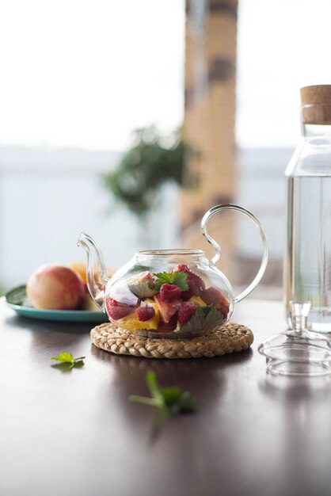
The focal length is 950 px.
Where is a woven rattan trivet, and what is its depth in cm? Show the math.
Pixel: (172, 346)
Edges: (93, 341), (251, 343)
Apparent size = sqrt((251 - 93)**2 + (343 - 341)**2) = 158 px
True size ~ 17.4 cm
Depth = focal length * true size / apparent size = 950 * 17.4 / 158 = 104.6 cm
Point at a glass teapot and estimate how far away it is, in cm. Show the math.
Pixel: (168, 287)
Edges: (92, 295), (261, 276)
Apparent size = sqrt((261 - 92)**2 + (295 - 276)**2) = 170 px
True size ~ 18.7 cm
Depth = focal length * true size / apparent size = 950 * 18.7 / 170 = 104.5 cm
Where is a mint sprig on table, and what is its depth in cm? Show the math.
Pixel: (165, 398)
Edges: (131, 394), (195, 408)
Apparent size = sqrt((195 - 131)**2 + (408 - 394)**2) = 66 px
True size ~ 6.0 cm
Depth = focal length * true size / apparent size = 950 * 6.0 / 66 = 86.4 cm
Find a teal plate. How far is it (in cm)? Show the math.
Pixel: (62, 315)
Edges: (5, 299), (108, 321)
Apparent size = sqrt((108 - 5)**2 + (321 - 299)**2) = 105 px
True size ~ 13.9 cm
Depth = focal length * true size / apparent size = 950 * 13.9 / 105 = 125.8 cm
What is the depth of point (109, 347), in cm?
104.7
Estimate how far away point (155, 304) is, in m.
1.022
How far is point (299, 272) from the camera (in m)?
1.172
